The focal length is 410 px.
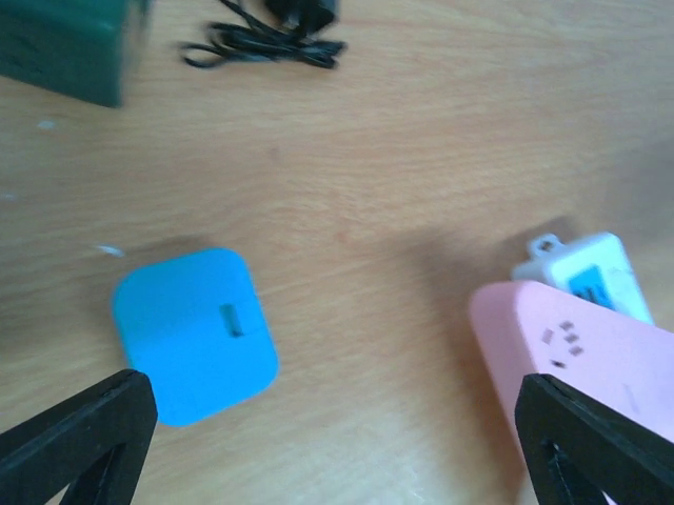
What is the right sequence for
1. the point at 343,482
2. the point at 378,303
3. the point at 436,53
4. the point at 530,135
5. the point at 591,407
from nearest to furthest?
the point at 591,407 → the point at 343,482 → the point at 378,303 → the point at 436,53 → the point at 530,135

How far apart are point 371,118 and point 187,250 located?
13.3 centimetres

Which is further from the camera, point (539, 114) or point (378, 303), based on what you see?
point (539, 114)

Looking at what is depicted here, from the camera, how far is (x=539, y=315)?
0.187m

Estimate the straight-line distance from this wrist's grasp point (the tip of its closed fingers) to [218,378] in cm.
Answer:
8.7

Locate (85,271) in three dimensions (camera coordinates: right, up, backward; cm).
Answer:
(-10.3, -0.9, -17.0)

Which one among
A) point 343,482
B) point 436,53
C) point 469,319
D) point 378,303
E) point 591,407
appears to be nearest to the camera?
point 591,407

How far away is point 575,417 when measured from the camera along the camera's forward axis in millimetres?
72

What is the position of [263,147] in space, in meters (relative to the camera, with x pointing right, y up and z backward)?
(-0.036, 0.053, -0.214)

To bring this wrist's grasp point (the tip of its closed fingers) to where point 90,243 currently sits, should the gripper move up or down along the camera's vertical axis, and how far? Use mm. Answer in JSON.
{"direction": "up", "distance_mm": 36}

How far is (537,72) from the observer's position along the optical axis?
0.324 m

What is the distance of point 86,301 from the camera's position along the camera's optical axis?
168 millimetres

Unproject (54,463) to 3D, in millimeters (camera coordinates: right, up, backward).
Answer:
(-43, -33, -63)

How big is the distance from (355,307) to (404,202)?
71 millimetres

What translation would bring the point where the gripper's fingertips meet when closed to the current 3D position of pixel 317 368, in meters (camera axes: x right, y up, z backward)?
(-0.009, -0.025, -0.106)

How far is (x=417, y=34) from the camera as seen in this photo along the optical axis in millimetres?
278

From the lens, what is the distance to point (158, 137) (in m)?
0.193

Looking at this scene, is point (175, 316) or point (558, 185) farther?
point (558, 185)

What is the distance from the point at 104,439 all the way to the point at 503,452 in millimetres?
228

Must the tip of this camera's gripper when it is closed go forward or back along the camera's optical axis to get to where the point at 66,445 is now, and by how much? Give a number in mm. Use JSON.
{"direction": "back", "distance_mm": 29}

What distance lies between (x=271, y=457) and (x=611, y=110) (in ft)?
1.261

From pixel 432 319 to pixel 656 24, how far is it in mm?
430

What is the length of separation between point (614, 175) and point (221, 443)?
13.94 inches

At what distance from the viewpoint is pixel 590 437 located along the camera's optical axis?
68 millimetres

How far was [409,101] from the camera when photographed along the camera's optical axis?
262 mm

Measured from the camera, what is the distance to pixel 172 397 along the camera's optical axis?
15.8 centimetres
